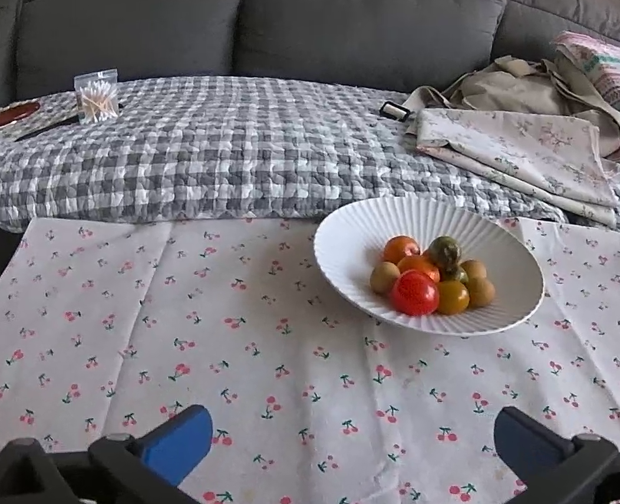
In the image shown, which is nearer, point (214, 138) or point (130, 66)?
point (214, 138)

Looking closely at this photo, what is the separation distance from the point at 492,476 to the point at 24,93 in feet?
3.837

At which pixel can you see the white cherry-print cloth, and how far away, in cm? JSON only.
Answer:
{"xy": [240, 371], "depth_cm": 31.4}

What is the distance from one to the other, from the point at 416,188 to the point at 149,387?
36.1 cm

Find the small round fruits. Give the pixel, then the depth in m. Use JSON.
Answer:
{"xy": [431, 278], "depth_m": 0.357}

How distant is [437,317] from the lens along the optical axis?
0.340 meters

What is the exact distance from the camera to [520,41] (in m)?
0.870

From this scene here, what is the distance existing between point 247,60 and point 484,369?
2.715 feet

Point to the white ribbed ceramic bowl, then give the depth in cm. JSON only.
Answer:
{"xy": [347, 252], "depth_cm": 40.2}

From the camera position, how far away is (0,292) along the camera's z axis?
1.211ft

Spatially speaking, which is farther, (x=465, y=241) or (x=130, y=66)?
(x=130, y=66)

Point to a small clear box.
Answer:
(96, 94)

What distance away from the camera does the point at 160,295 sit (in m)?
0.379

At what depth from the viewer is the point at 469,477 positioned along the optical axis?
239mm

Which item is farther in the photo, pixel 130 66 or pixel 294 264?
pixel 130 66

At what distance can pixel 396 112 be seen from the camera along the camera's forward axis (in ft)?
2.287

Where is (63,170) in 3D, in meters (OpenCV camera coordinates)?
(-0.300, -0.106, 0.469)

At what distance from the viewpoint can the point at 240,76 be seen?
0.917 metres

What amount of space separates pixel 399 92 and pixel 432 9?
21.4 cm

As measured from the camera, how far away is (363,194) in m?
0.489

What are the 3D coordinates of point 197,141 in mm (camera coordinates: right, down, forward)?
(-136, -134, 507)

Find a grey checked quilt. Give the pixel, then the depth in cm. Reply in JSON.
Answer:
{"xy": [217, 158], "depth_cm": 49.3}
